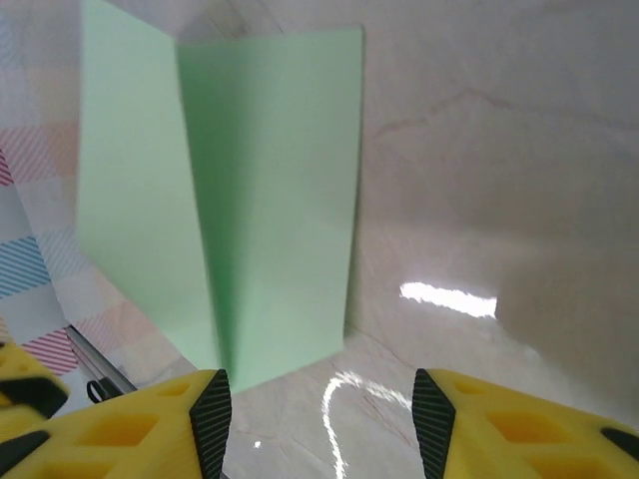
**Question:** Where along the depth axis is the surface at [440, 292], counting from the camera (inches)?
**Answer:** Approx. 4.3 in.

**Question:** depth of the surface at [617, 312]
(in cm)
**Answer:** Approx. 8.0 cm.

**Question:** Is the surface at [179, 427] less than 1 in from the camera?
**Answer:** No.

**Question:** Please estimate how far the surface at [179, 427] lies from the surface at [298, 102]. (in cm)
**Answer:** Approx. 9.7 cm.

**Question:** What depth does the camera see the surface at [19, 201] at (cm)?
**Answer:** Approx. 63.6 cm.

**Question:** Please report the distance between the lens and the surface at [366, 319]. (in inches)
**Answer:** Approx. 5.3 in.

